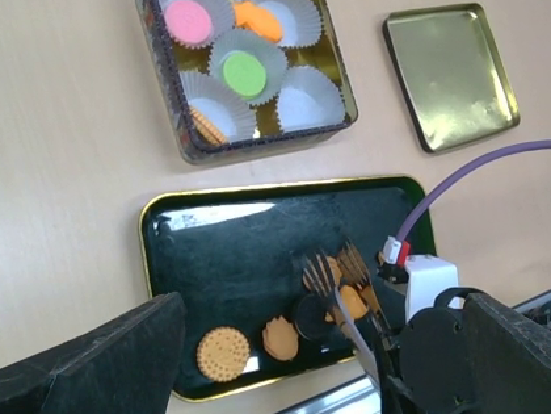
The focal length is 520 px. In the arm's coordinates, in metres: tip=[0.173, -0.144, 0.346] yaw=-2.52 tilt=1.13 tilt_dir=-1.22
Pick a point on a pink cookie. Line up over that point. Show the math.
Pink cookie: at (186, 17)
Going straight down, the gripper lands at: (145, 326)
Error right in the image ≈ 0.016 m
Error up in the image ≈ 0.283 m
Image right, in the arm's axes = (cos(yaw), sin(yaw)) = (cos(-2.52), sin(-2.52)) = (-0.813, -0.582)
Image up, in the arm's axes = (-sin(yaw), cos(yaw)) = (0.582, -0.813)
Move = error right × image right + error up × image up = 0.016 × (-0.813, -0.582) + 0.283 × (0.582, -0.813) = (0.152, -0.239) m
New position = tip + move = (0.173, -0.144) + (0.152, -0.239) = (0.325, -0.383) m
Length of the move = √(0.152² + (-0.239)²) = 0.283 m
Lined up to begin with (within 0.02 m)? 0.283 ≥ 0.02, so no
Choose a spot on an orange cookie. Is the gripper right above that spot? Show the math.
Orange cookie: at (224, 346)
Going straight down, the gripper lands at: (145, 326)
Error right in the image ≈ 0.067 m
Error up in the image ≈ -0.018 m
Image right, in the arm's axes = (cos(yaw), sin(yaw)) = (cos(-2.52), sin(-2.52)) = (-0.813, -0.582)
Image up, in the arm's axes = (-sin(yaw), cos(yaw)) = (0.582, -0.813)
Move = error right × image right + error up × image up = 0.067 × (-0.813, -0.582) + (-0.018) × (0.582, -0.813) = (-0.065, -0.024) m
New position = tip + move = (0.173, -0.144) + (-0.065, -0.024) = (0.108, -0.168) m
Length of the move = √((-0.065)² + (-0.024)²) = 0.069 m
Lined up (within 0.02 m)? 0.069 ≥ 0.02, so no
